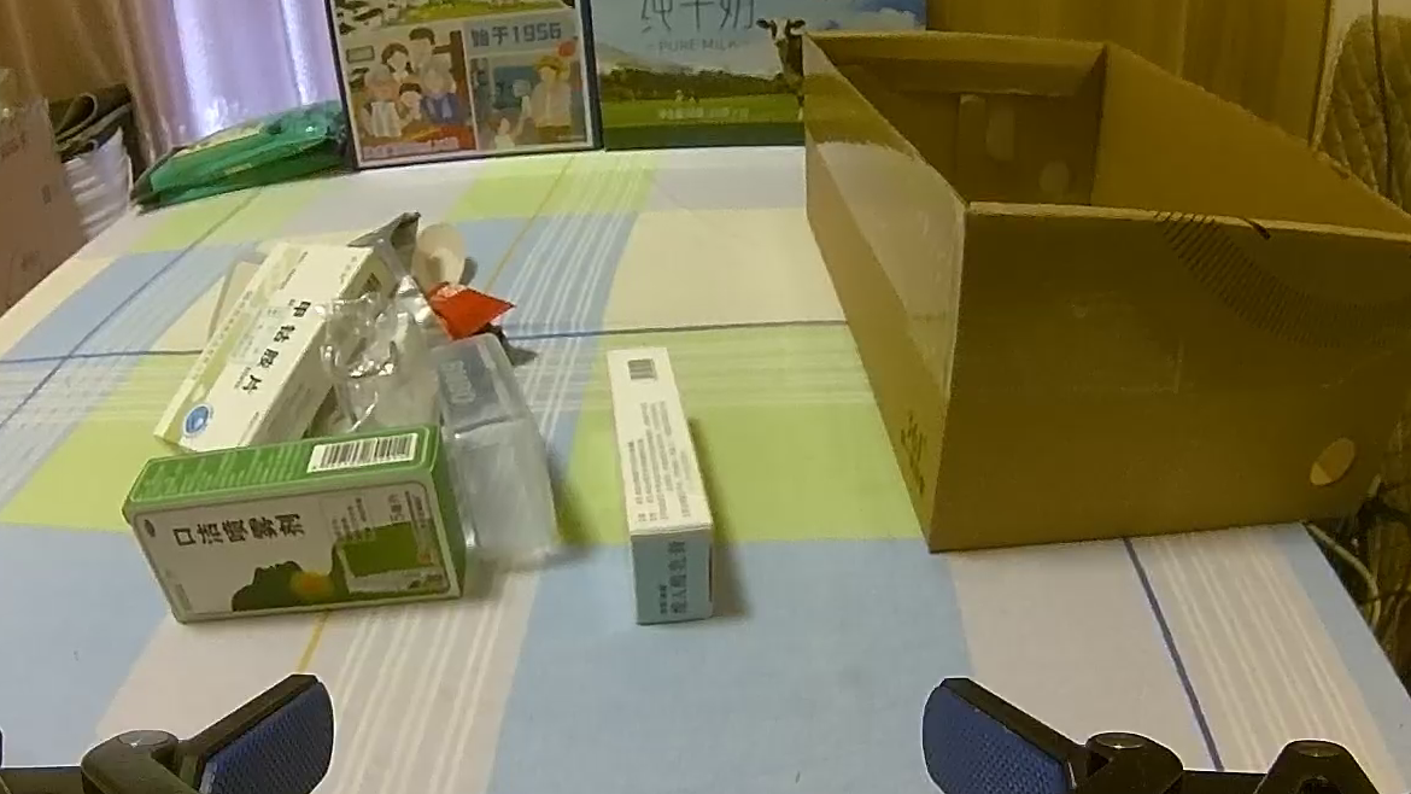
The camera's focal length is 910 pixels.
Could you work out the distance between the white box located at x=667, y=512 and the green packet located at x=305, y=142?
Around 627 millimetres, point to point.

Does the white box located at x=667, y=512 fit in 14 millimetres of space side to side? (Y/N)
N

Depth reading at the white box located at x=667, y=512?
That's 285 millimetres.

